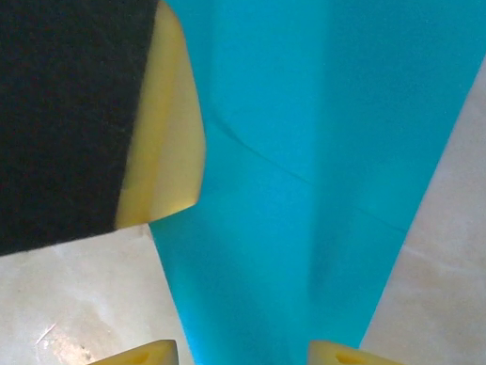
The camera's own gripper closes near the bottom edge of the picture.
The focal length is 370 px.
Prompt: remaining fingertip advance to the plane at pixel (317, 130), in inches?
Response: About 1.9in along the axis.

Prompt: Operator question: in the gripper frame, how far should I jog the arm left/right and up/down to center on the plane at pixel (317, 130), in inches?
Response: It's 0.9in to the right and 1.9in up.

